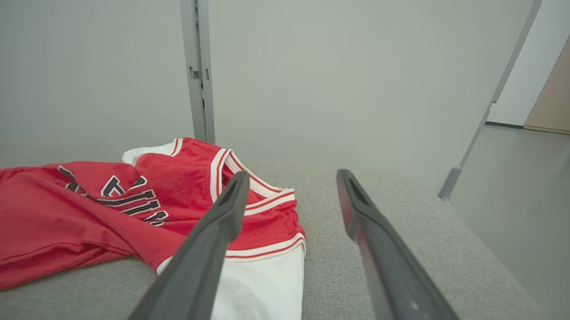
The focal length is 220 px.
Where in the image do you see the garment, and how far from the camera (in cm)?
(89,209), 22.9 cm

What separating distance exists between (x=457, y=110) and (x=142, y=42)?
1.06m

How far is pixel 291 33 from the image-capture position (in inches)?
25.77

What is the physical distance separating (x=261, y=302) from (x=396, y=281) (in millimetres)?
160

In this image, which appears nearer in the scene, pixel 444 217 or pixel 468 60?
pixel 444 217

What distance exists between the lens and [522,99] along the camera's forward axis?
7.461 feet

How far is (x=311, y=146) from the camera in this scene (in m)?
0.82

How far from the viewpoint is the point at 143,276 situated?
0.702 feet

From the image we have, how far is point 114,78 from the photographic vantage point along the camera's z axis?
72.2cm

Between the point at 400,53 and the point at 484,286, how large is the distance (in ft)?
2.13

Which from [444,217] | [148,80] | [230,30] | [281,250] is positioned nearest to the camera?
[281,250]

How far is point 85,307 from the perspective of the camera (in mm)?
184

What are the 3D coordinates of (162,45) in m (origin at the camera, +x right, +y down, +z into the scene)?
(-0.376, -0.357, 0.677)

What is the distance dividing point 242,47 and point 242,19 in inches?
3.01

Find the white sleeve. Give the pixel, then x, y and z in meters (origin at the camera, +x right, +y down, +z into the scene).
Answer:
(267, 285), at (-0.014, 0.113, 0.195)

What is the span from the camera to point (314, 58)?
683 mm

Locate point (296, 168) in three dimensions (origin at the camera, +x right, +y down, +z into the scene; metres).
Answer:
(0.027, 0.019, 0.445)

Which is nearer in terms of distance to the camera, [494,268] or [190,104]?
[494,268]

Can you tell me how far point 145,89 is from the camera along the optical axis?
2.420ft
